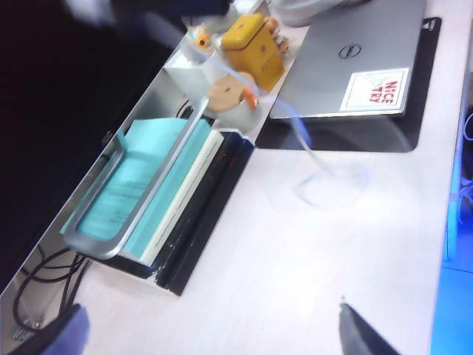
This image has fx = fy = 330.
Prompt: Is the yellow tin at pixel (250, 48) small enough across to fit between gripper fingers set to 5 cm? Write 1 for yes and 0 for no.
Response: 0

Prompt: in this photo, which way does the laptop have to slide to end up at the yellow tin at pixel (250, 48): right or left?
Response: left

